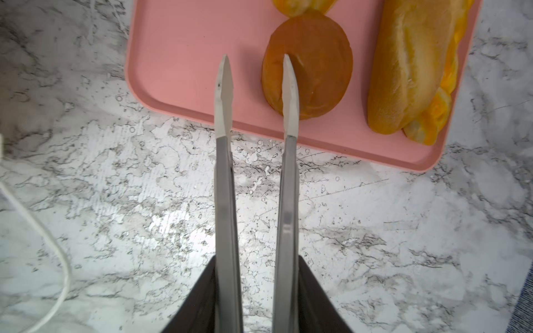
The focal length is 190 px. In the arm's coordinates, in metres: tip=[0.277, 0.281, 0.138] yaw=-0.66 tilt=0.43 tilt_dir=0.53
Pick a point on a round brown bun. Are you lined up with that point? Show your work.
Round brown bun: at (314, 66)
Spot straight below the gripper: (256, 266)
Offset right in the picture ≈ 0.063 m
Offset up in the picture ≈ 0.121 m
Picture right, in the arm's axes = (cos(yaw), sin(yaw)) = (cos(-0.66), sin(-0.66)) = (0.790, -0.613)
Picture up, in the arm's axes = (-sin(yaw), cos(yaw)) = (0.613, 0.790)
Move = offset right * picture right + offset up * picture up = 0.063 * (0.790, -0.613) + 0.121 * (0.613, 0.790) = (0.124, 0.057) m
Goal = tip + move = (0.277, 0.281) + (0.124, 0.057) = (0.401, 0.338) m
Length of the move = sqrt(0.124^2 + 0.057^2) = 0.136 m
Lined up (within 0.02 m)? 0.136 >= 0.02, so no
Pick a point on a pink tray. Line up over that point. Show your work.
Pink tray: at (179, 57)
Spot straight below the gripper: (256, 266)
Offset right in the picture ≈ -0.059 m
Offset up in the picture ≈ 0.143 m
Picture right, in the arm's axes = (cos(yaw), sin(yaw)) = (cos(-0.66), sin(-0.66)) = (0.790, -0.613)
Picture up, in the arm's axes = (-sin(yaw), cos(yaw)) = (0.613, 0.790)
Move = offset right * picture right + offset up * picture up = -0.059 * (0.790, -0.613) + 0.143 * (0.613, 0.790) = (0.041, 0.149) m
Goal = tip + move = (0.277, 0.281) + (0.041, 0.149) = (0.318, 0.430) m
Length of the move = sqrt(0.041^2 + 0.149^2) = 0.155 m
Lined up already (within 0.02 m)? 0.155 >= 0.02, so no
